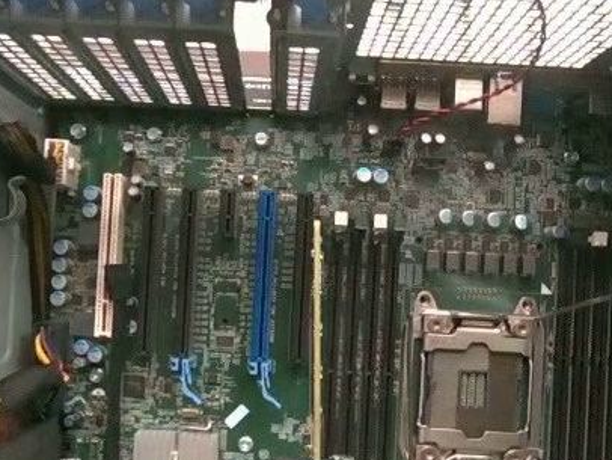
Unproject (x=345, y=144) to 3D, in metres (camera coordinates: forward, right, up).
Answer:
(0.330, 0.022, 0.047)

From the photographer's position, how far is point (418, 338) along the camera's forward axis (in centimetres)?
32.0

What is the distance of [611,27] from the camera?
0.257 meters

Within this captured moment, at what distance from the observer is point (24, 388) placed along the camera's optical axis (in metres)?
0.247

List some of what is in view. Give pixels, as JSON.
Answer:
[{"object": "ram", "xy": [318, 341]}]

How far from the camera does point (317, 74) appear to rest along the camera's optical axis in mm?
266

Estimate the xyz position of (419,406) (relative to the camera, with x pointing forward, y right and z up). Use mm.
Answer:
(313, 61, -94)

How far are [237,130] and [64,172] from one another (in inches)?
3.69

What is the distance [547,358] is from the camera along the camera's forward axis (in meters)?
0.324

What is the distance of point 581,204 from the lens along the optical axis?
333 millimetres

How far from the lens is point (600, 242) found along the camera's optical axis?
313mm

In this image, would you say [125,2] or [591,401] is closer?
[125,2]

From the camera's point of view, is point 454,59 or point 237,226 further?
point 237,226

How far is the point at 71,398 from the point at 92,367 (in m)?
0.020

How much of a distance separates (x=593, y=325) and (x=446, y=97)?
0.147 metres

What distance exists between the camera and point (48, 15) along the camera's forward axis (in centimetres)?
21.9

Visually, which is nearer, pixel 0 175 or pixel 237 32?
pixel 237 32

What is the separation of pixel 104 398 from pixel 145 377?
25 millimetres
